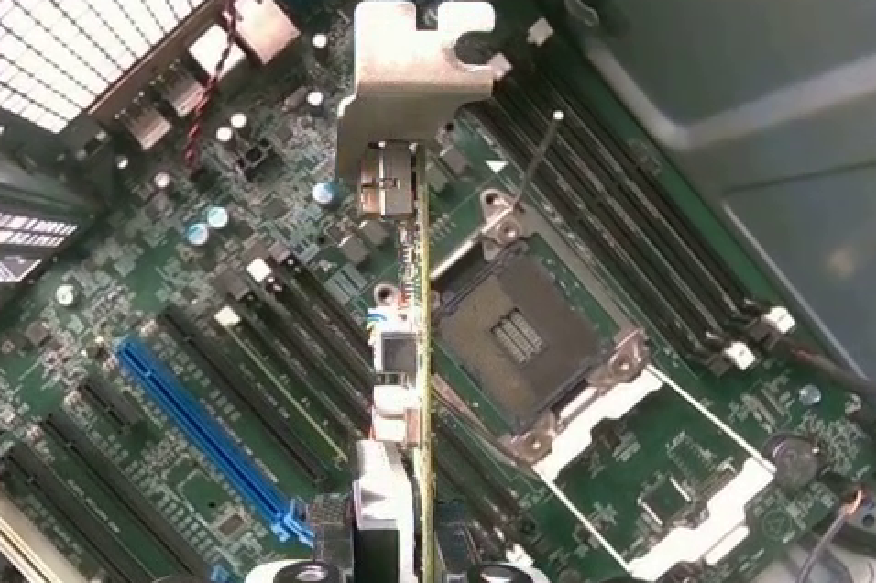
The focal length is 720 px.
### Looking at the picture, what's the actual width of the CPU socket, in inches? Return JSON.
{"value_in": 3.4}

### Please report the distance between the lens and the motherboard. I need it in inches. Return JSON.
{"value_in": 11.1}

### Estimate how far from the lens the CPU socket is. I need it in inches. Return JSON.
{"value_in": 11.2}

